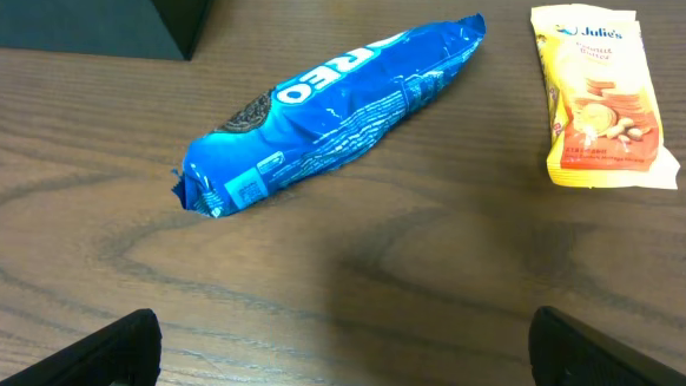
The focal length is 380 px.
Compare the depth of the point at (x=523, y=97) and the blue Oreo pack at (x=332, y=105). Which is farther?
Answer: The point at (x=523, y=97) is deeper.
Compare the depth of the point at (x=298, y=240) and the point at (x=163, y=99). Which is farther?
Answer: The point at (x=163, y=99) is deeper.
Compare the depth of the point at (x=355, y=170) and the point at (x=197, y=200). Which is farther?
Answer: The point at (x=355, y=170) is deeper.
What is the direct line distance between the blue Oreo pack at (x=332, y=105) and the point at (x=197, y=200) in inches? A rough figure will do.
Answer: Roughly 3 inches in a straight line.
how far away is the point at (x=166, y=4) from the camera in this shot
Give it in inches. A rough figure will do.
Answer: Estimated at 9 inches.
